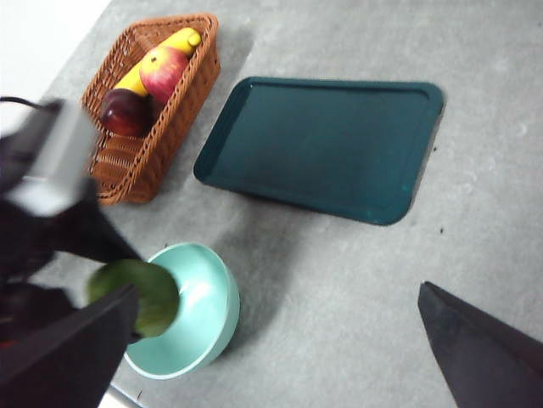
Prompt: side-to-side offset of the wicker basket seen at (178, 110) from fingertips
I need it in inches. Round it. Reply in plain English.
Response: The left/right displacement of the wicker basket seen at (178, 110) relative to the tool tip is 5 in to the left.

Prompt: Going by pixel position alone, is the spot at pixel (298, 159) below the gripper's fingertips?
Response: No.

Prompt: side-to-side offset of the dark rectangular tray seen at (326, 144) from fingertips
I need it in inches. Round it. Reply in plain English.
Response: The left/right displacement of the dark rectangular tray seen at (326, 144) relative to the tool tip is 2 in to the right.

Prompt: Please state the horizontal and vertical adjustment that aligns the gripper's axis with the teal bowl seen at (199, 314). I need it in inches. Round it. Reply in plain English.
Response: The in-plane displacement from the gripper axis to the teal bowl seen at (199, 314) amounts to 3 in to the left and 7 in down.

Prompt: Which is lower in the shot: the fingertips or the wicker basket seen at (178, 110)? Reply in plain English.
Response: In the shot, the fingertips appear lower than the wicker basket seen at (178, 110).

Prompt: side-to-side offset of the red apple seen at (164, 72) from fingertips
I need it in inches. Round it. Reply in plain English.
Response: The left/right displacement of the red apple seen at (164, 72) relative to the tool tip is 6 in to the left.

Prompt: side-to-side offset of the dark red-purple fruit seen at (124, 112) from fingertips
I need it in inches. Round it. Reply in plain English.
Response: The left/right displacement of the dark red-purple fruit seen at (124, 112) relative to the tool tip is 8 in to the left.

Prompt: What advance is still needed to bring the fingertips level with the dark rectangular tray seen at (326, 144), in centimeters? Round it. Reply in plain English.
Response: The remaining forward travel before the fingers are even with the dark rectangular tray seen at (326, 144) is 31 cm.

